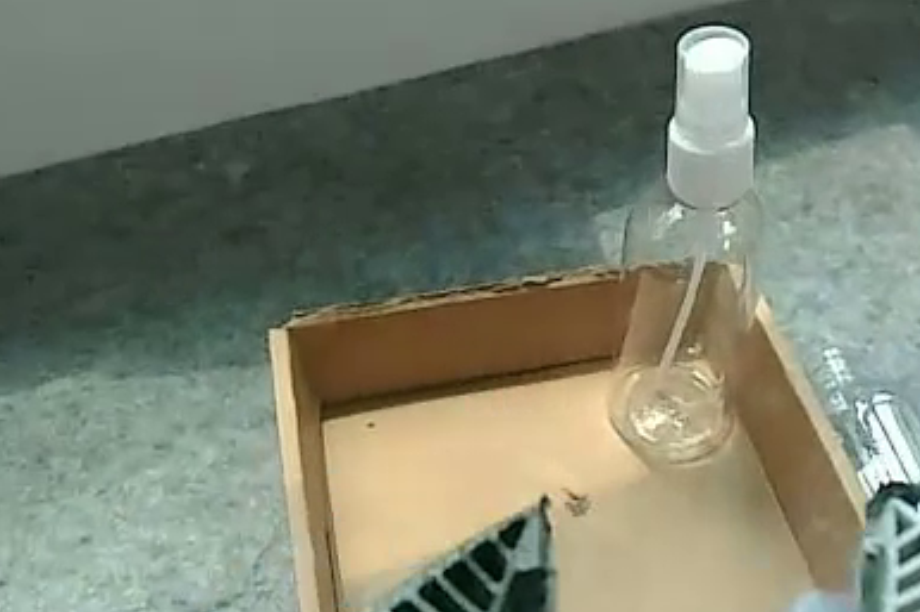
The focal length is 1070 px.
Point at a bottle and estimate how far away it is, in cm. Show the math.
Location: (692, 234)
Opposite edges: (625, 239), (751, 250)
Size in pixels = sqrt((751 - 625)**2 + (250 - 239)**2) = 126 px
True size ~ 3.6 cm
Depth = focal length * true size / size in pixels = 1070 * 3.6 / 126 = 30.6 cm
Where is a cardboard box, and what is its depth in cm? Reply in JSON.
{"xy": [432, 413], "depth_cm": 35.8}
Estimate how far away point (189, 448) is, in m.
0.348
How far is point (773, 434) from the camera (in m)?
0.339
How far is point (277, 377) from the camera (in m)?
0.316
